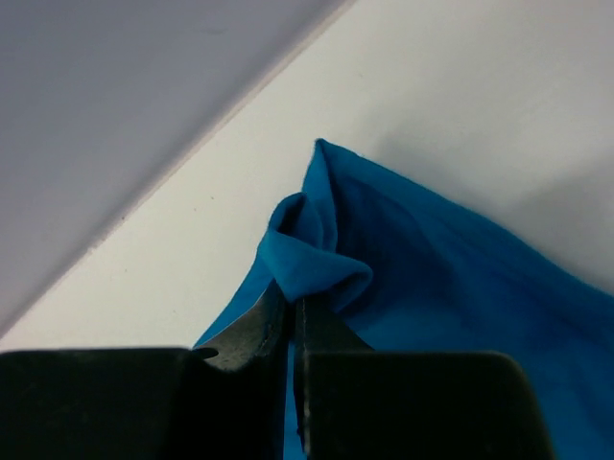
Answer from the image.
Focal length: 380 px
[INFO] camera-nearest of the blue t-shirt at pixel (451, 278) and pixel (306, 347): pixel (306, 347)
[INFO] distant one of pixel (281, 73), pixel (302, 241): pixel (281, 73)
[INFO] nearer the camera, pixel (80, 343) or pixel (396, 111): pixel (396, 111)
[INFO] the blue t-shirt at pixel (451, 278) → pixel (281, 73) length (centimetres): 14.7
[INFO] measured distance pixel (584, 99) to pixel (80, 343) (centimetres): 40.6
[INFO] pixel (531, 45) distance from lens (centimetres): 14.7
[INFO] pixel (584, 99) depth (centimetres): 13.7
[INFO] pixel (531, 45) distance from pixel (396, 111) (centimetres): 5.8
